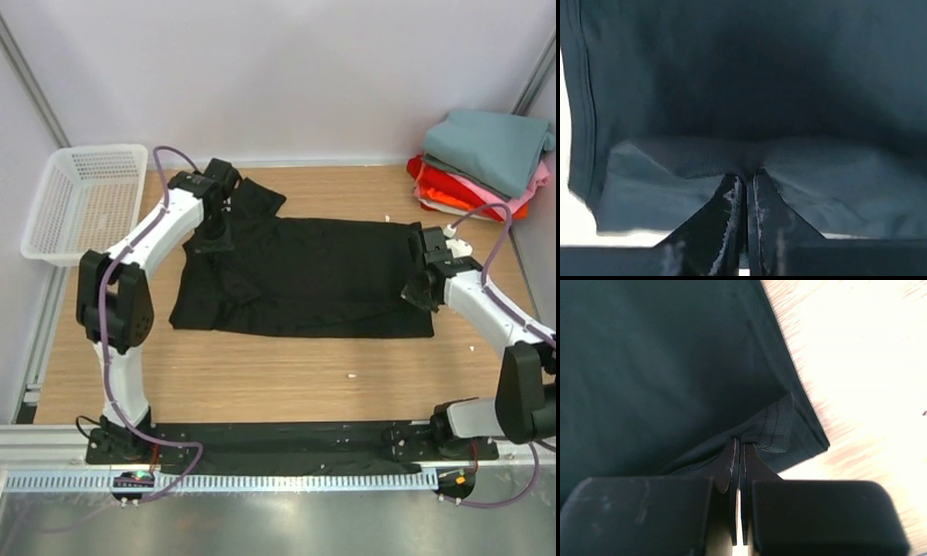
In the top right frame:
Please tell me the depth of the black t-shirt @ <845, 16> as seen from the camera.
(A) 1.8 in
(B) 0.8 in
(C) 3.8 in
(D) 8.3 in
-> (D)
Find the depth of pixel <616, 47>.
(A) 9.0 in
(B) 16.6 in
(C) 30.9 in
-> (A)
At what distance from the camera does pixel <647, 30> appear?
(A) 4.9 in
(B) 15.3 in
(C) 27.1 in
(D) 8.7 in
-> (D)
